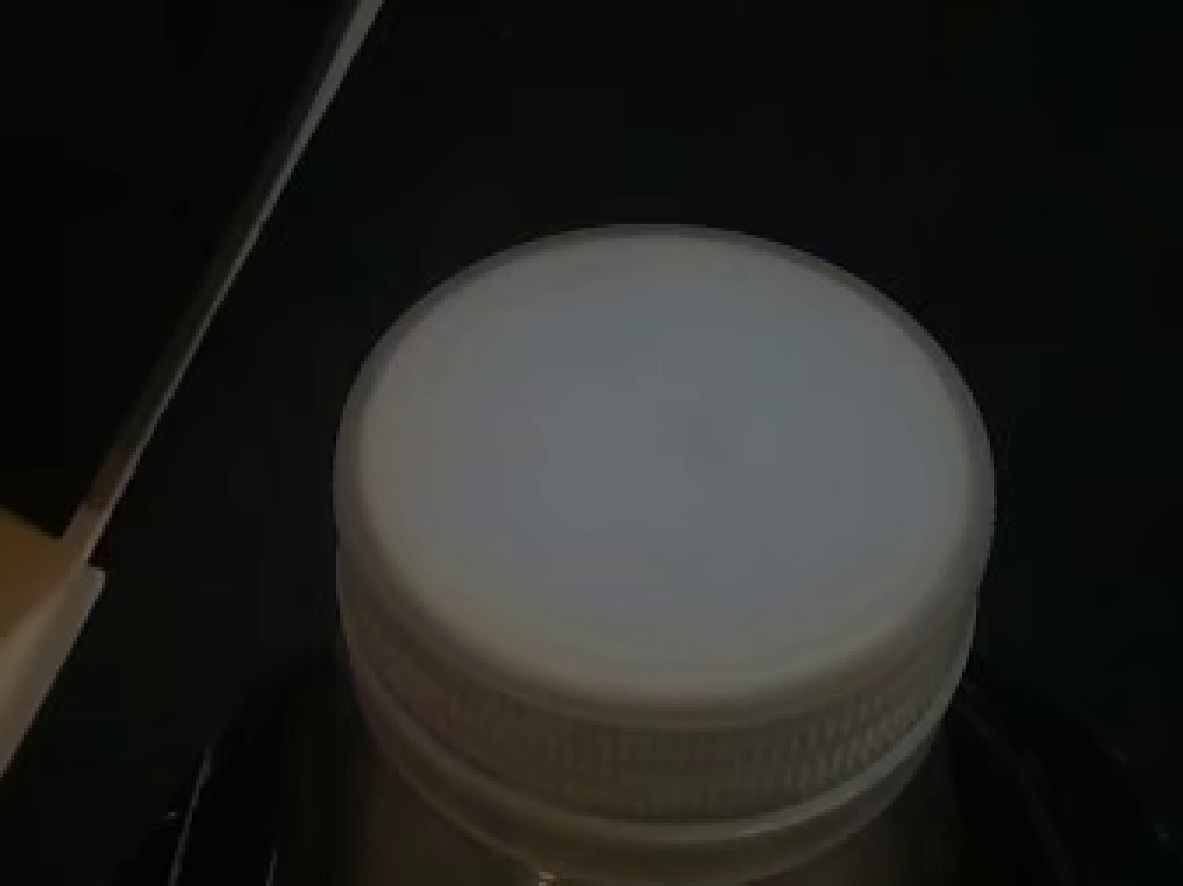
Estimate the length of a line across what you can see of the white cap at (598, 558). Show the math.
Real size ≈ 3.3 cm
Endpoints: (341, 558), (981, 558)
Apparent size = 981 - 341 = 640 px
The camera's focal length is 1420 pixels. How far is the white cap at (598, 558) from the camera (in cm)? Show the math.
Distance = focal length · real size / apparent size = 1420 · 3.3 / 640 = 7.3 cm
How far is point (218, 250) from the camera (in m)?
0.43
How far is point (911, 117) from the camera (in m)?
0.44
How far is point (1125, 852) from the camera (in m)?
0.07
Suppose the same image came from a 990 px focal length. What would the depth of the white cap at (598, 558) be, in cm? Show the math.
Distance = focal length · real size / apparent size = 990 · 3.3 / 640 = 5.1 cm
